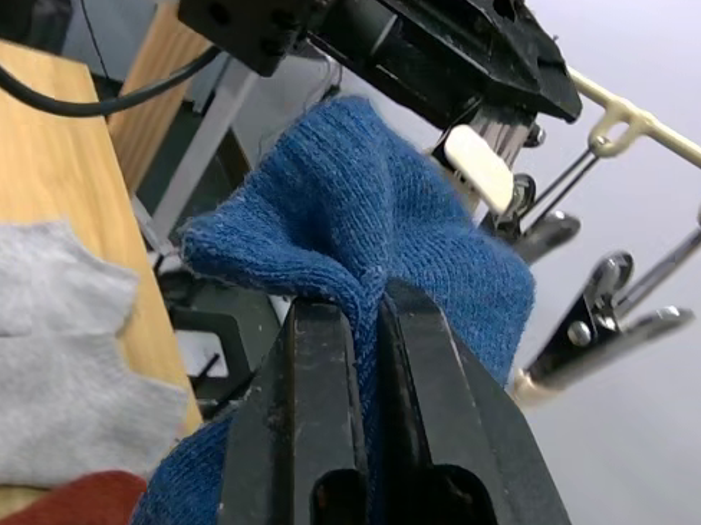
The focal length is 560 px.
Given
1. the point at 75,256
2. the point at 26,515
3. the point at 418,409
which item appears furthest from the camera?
the point at 75,256

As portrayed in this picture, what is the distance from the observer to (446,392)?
69mm

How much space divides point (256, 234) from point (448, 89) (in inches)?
2.85

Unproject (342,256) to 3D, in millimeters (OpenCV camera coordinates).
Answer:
(-1, -1, 97)

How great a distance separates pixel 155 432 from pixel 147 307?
9.0 cm

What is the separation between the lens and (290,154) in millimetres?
106

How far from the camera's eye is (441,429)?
0.214 ft

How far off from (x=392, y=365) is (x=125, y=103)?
0.571ft

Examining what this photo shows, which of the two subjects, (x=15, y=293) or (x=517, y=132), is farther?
(x=15, y=293)

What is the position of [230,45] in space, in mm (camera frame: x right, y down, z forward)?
(-30, -54, 136)

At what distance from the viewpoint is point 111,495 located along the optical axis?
244 millimetres

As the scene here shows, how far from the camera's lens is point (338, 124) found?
0.110 meters

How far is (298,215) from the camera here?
10.3 cm

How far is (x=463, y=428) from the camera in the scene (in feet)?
0.216

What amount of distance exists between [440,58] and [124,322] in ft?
0.840

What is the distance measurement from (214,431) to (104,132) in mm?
418

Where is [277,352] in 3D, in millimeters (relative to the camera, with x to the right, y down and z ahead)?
(-10, 13, 79)

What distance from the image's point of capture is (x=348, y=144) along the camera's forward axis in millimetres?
107

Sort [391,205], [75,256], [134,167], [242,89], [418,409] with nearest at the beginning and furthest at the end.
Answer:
1. [418,409]
2. [391,205]
3. [75,256]
4. [134,167]
5. [242,89]

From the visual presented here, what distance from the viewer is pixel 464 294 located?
0.120m

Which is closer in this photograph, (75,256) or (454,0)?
(454,0)

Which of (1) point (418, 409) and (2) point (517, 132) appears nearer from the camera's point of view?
(1) point (418, 409)

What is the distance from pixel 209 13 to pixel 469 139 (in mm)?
72
